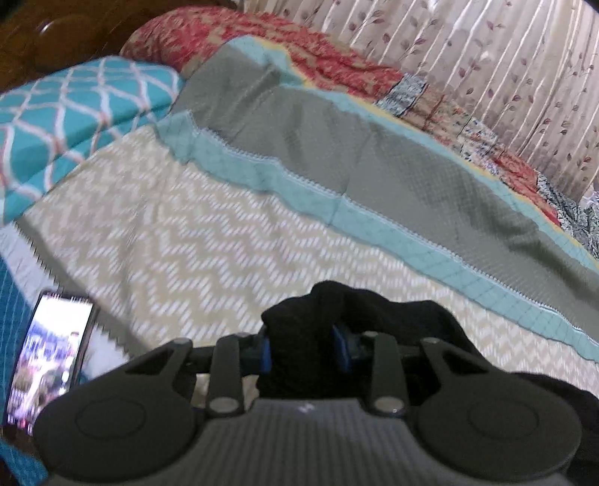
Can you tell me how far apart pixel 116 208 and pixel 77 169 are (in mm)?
112

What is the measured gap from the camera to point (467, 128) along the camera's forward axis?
72.3 centimetres

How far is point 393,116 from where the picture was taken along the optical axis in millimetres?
549

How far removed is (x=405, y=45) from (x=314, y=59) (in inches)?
18.54

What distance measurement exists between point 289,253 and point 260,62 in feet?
1.496

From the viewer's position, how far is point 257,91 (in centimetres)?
47.6

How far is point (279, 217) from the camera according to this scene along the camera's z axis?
33.8 centimetres

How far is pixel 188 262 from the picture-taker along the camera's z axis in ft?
0.818

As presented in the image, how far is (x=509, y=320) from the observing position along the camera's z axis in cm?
33.1

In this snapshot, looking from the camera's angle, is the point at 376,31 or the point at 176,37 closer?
the point at 176,37

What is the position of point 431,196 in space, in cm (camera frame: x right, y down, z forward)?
(23.3, -10.5, 47.4)

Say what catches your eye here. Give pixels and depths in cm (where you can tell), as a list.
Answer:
- teal patterned pillow [75,112]
- black pants [337,318]
- red floral pillow [209,31]: 45.2 cm
- curtain [487,67]: 74.9 cm
- chevron bedspread [187,243]: 26.8 cm
- lit phone [49,351]

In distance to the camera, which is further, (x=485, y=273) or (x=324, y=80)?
(x=324, y=80)

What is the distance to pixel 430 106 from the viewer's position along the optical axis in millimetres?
721

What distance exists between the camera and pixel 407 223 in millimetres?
423

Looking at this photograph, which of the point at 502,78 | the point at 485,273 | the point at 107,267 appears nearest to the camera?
the point at 107,267

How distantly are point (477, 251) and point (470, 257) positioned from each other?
40 mm

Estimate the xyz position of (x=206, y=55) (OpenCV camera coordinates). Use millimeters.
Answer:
(-212, -418, 449)
